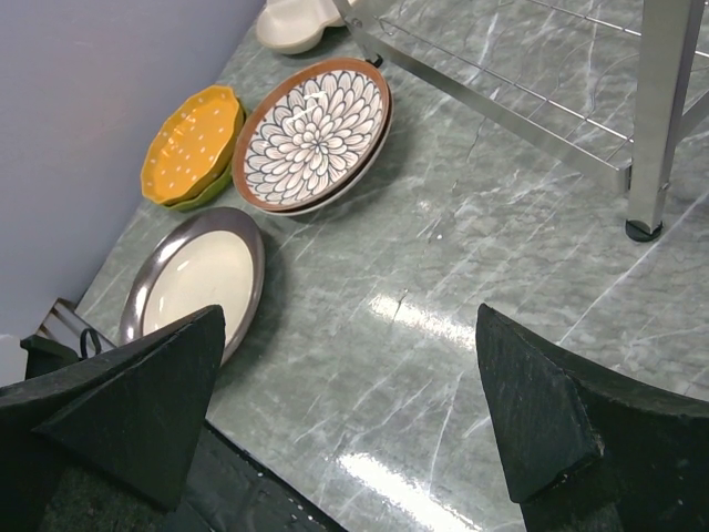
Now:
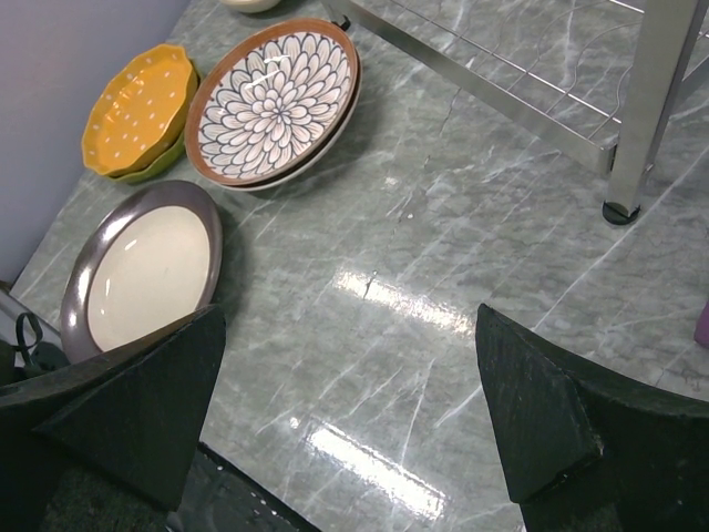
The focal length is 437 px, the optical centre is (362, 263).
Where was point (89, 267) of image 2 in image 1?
[145, 287]
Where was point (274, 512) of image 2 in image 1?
[310, 517]
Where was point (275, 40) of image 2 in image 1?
[314, 78]
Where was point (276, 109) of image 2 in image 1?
[314, 140]
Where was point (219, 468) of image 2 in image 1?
[260, 474]
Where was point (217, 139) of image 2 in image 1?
[261, 169]
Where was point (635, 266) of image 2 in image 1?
[659, 281]
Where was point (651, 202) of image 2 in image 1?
[674, 219]
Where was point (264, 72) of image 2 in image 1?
[303, 107]
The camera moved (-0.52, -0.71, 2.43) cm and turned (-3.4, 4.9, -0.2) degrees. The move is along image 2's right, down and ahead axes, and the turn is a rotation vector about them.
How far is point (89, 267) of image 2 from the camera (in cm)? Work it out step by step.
In image 1: (145, 287)
Lens distortion: small
Without the rotation = (145, 287) rotated by (3.4, -4.9, 0.2) degrees = (97, 261)
Disparity in x = 97 − 89 = 8 px, too small to triangulate
Depth ≈ 49.9 cm
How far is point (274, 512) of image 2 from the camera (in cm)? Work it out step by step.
In image 1: (310, 517)
Lens distortion: small
Without the rotation = (310, 517) rotated by (3.4, -4.9, 0.2) degrees = (273, 486)
Disparity in y = 486 − 512 = -26 px
Pixels from centre = 486 − 263 = 223 px
Depth = (focal length × move down − pixels from centre × move ahead) / disparity = (437 × (-0.71) − 223 × 2.43) / (-26) = (-310.27 − 541.89) / (-26) = -852.16 / (-26) = 32.8 cm
